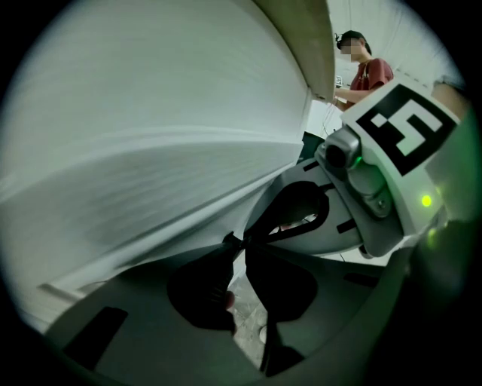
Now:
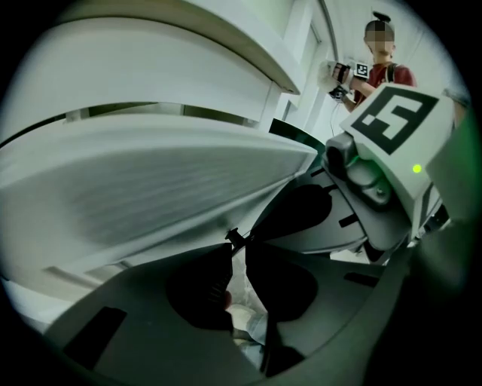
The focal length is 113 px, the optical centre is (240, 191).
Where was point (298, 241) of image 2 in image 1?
on the gripper
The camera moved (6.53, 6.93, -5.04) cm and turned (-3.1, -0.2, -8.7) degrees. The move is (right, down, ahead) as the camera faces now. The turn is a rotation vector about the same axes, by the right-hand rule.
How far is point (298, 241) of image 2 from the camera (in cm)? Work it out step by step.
Same point in image 1: it moves with the camera, so can't triangulate
Estimated depth ≈ 7.3 cm
